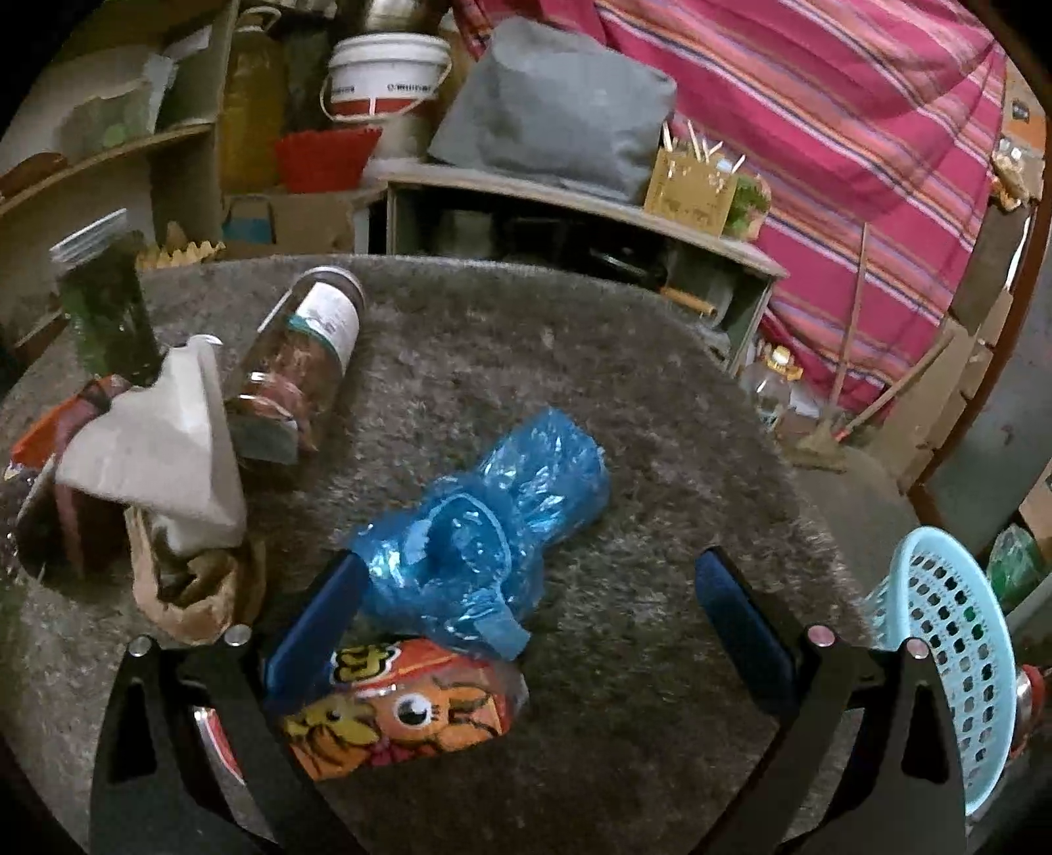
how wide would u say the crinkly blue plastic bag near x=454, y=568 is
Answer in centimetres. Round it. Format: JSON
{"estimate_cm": 5}

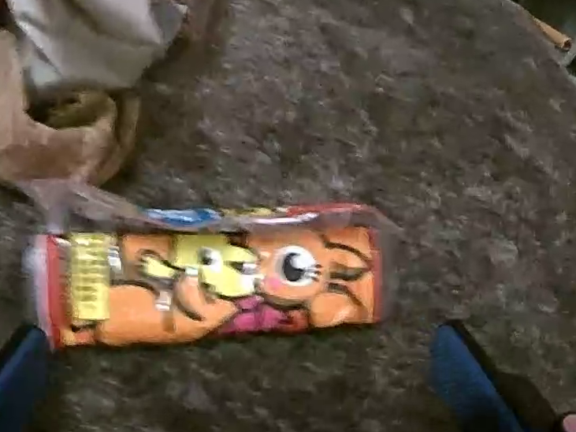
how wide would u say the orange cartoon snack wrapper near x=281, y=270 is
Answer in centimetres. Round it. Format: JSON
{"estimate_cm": 3}

